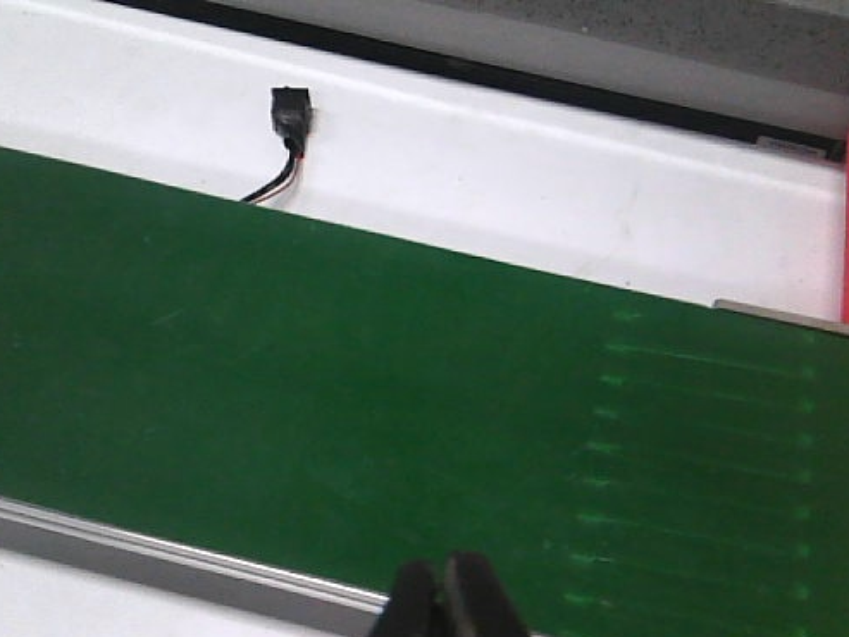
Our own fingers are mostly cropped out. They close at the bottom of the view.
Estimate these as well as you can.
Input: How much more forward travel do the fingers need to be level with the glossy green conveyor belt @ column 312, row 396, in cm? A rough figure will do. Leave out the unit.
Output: 20
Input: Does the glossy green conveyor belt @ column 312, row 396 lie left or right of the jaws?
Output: left
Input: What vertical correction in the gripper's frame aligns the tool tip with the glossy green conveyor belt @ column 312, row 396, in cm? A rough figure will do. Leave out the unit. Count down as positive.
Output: 4
